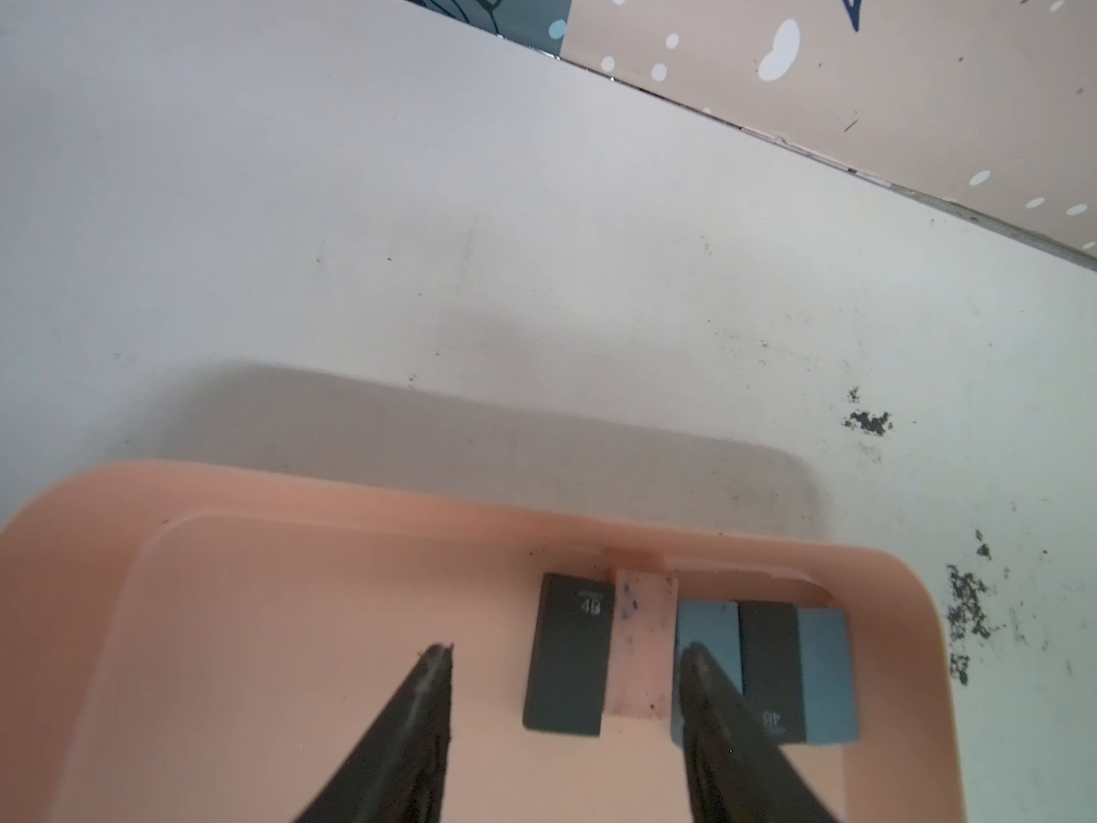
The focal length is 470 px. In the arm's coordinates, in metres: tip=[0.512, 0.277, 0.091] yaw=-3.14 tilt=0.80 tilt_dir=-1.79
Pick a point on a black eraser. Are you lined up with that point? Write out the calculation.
Black eraser: pixel (566, 654)
Spot straight below the gripper: (523, 626)
Offset right in the picture ~ 0.013 m
Offset up in the picture ~ -0.007 m
Picture right, in the arm's axes = (cos(yaw), sin(yaw)) = (cos(-3.14), sin(-3.14)) = (-1.000, -0.002)
Picture up, in the arm's axes = (-sin(yaw), cos(yaw)) = (0.002, -1.000)
Move = offset right * picture right + offset up * picture up = 0.013 * (-1.000, -0.002) + (-0.007) * (0.002, -1.000) = (-0.013, 0.007) m
Target = tip + move = (0.512, 0.277) + (-0.013, 0.007) = (0.499, 0.284) m
Distance to move = sqrt((-0.013)**2 + 0.007**2) = 0.015 m
Lined up (within 0.02 m)? 0.015 < 0.02, so yes
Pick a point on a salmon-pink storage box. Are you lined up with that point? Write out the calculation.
Salmon-pink storage box: pixel (51, 540)
Spot straight below the gripper: (523, 626)
Offset right in the picture ~ -0.121 m
Offset up in the picture ~ 0.023 m
Picture right, in the arm's axes = (cos(yaw), sin(yaw)) = (cos(-3.14), sin(-3.14)) = (-1.000, -0.002)
Picture up, in the arm's axes = (-sin(yaw), cos(yaw)) = (0.002, -1.000)
Move = offset right * picture right + offset up * picture up = -0.121 * (-1.000, -0.002) + 0.023 * (0.002, -1.000) = (0.121, -0.023) m
Target = tip + move = (0.512, 0.277) + (0.121, -0.023) = (0.633, 0.254) m
Distance to move = sqrt(0.121**2 + (-0.023)**2) = 0.123 m
Lined up (within 0.02 m)? 0.123 >= 0.02, so no
